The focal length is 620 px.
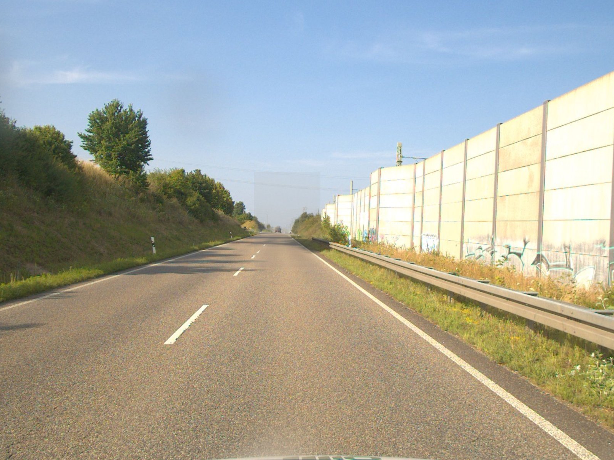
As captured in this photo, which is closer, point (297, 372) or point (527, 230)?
point (297, 372)

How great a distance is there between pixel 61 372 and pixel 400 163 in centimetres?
4669

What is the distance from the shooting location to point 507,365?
7.16 metres

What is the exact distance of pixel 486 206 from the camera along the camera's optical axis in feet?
93.4

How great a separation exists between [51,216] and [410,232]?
2544cm

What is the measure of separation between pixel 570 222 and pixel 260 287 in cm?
1034

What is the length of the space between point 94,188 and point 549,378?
4289 cm

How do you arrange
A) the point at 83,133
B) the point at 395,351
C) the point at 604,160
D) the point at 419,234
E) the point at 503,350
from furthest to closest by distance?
the point at 83,133
the point at 419,234
the point at 604,160
the point at 395,351
the point at 503,350

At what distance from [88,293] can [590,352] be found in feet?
37.1

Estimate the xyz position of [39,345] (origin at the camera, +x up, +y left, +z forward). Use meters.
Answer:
(-1.44, 3.49, 8.05)

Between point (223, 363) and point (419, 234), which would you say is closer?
point (223, 363)

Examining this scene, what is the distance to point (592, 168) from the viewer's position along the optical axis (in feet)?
61.2

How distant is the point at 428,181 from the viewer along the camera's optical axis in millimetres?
40843

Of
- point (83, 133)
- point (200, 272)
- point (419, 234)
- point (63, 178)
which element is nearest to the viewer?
point (200, 272)

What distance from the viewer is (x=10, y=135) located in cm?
3081

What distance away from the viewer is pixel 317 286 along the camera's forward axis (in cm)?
1749

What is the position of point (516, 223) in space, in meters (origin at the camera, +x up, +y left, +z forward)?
(0.24, -8.31, 24.65)

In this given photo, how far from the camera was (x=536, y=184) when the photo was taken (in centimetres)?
2278

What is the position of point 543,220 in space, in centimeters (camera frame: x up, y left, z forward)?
(31, -837, 2206)

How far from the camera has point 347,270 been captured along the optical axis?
78.9 feet

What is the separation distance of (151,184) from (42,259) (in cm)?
5133

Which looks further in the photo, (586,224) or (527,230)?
(527,230)

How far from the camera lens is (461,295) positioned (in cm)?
1104
